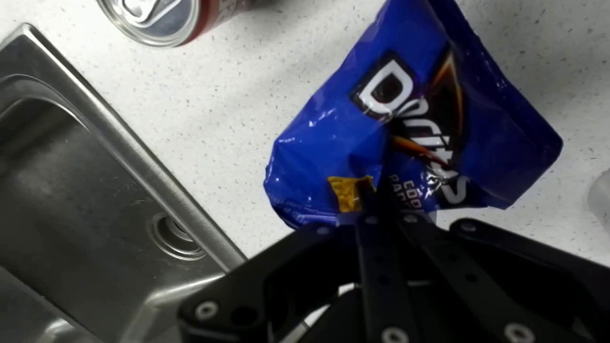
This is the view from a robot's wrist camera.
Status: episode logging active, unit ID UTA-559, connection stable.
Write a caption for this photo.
A black gripper holds a blue Doritos bag over a kitchen counter beside a sink.
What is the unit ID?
The unit ID is UTA-559.
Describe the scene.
A black gripper is at a crumpled blue Doritos bag above a pale speckled countertop. A metal sink with a drain is on the left, and part of a drink can shows at the top. Something pale or clear is just visible at the right edge.
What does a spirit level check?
Whether a surface is level or plumb
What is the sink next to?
The sink is next to the white speckled countertop.
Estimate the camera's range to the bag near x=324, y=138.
14.1cm
